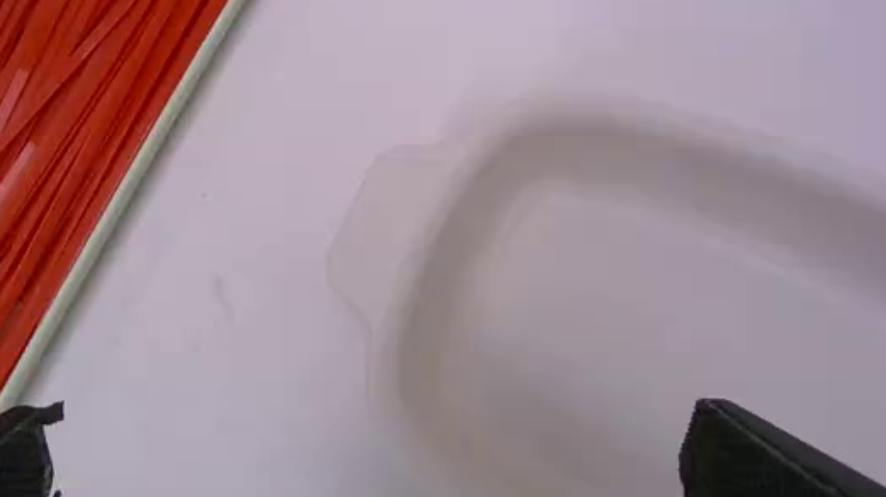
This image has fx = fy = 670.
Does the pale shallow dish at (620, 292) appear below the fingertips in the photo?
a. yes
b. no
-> b. no
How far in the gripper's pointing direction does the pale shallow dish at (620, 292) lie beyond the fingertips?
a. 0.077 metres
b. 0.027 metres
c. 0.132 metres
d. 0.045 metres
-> c. 0.132 metres
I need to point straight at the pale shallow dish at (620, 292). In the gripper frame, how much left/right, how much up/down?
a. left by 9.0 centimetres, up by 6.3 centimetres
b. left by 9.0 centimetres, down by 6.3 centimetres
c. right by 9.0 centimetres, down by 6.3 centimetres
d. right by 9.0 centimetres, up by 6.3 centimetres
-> c. right by 9.0 centimetres, down by 6.3 centimetres
